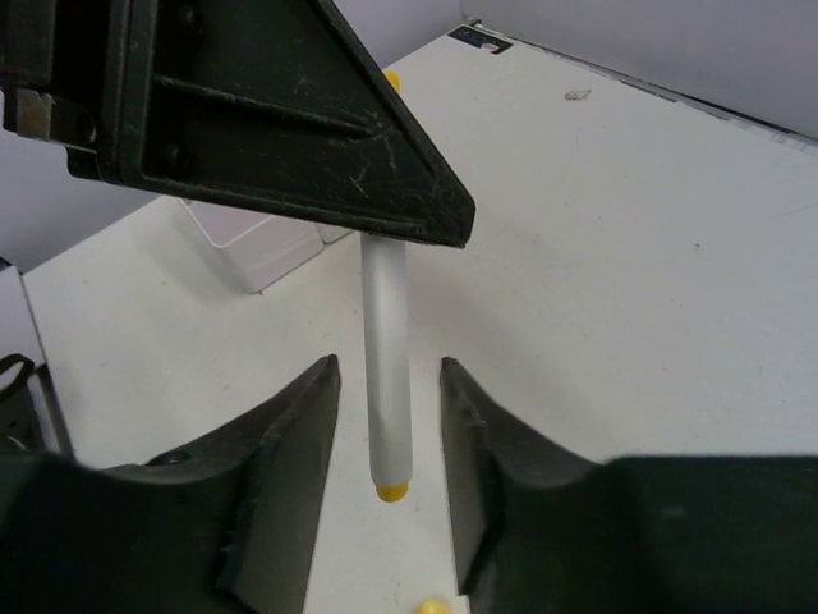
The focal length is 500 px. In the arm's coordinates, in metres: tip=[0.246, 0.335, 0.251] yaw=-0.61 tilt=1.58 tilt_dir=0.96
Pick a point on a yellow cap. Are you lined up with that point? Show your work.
Yellow cap: at (390, 493)
Where the gripper would land, going straight down: (388, 370)
Gap right in the image ≈ -0.003 m
Gap up in the image ≈ -0.029 m
Image right, in the arm's axes = (cos(yaw), sin(yaw)) = (cos(-0.61), sin(-0.61)) = (0.820, -0.573)
Image up, in the arm's axes = (-sin(yaw), cos(yaw)) = (0.573, 0.820)
Move = gap right × image right + gap up × image up = -0.003 × (0.820, -0.573) + (-0.029) × (0.573, 0.820) = (-0.019, -0.022) m
New position = tip + move = (0.246, 0.335) + (-0.019, -0.022) = (0.227, 0.313) m
Distance to move = √((-0.019)² + (-0.022)²) = 0.029 m
Lined up (within 0.02 m)? 0.029 ≥ 0.02, so no
